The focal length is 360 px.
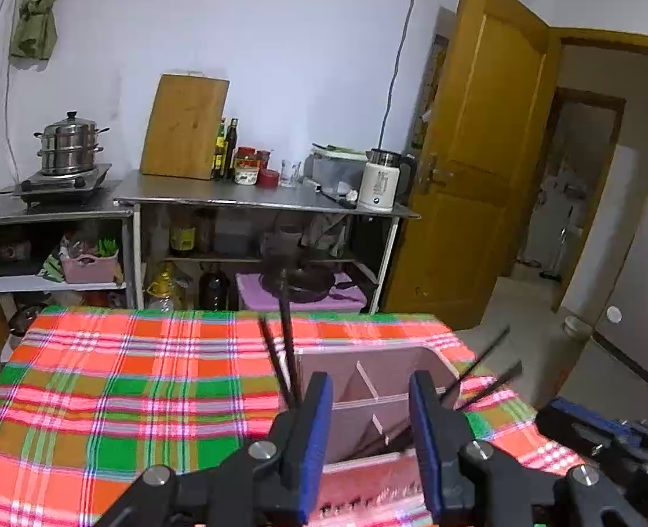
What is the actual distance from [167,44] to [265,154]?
69.9 cm

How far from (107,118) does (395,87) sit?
54.08 inches

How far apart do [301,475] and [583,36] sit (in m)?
2.257

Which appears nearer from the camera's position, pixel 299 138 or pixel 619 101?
pixel 299 138

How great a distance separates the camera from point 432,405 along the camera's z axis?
90mm

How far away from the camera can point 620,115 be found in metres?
1.922

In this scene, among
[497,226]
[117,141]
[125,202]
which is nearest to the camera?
[125,202]

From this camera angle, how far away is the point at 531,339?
209.6 centimetres

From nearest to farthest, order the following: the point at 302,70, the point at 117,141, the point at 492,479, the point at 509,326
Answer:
1. the point at 492,479
2. the point at 117,141
3. the point at 302,70
4. the point at 509,326

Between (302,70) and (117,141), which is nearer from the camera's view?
(117,141)

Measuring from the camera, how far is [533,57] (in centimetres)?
142.4

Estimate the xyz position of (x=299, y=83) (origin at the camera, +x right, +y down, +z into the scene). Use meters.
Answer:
(-0.129, -0.825, 1.491)

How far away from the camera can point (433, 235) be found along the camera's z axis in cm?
165.1

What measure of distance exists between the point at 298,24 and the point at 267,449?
171.7 centimetres

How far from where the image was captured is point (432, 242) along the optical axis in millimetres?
1667

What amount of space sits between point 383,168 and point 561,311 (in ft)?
7.770

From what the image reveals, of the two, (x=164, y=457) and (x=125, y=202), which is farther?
(x=125, y=202)

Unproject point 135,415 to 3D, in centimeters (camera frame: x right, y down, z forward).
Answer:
(-21.2, 16.0, 32.7)

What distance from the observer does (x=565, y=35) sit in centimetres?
137.1

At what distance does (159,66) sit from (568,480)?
5.491ft

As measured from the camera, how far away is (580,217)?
3.253 meters

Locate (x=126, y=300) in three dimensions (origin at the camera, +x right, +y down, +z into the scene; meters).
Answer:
(-0.797, 0.131, 1.266)

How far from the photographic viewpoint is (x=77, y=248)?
1.020 meters
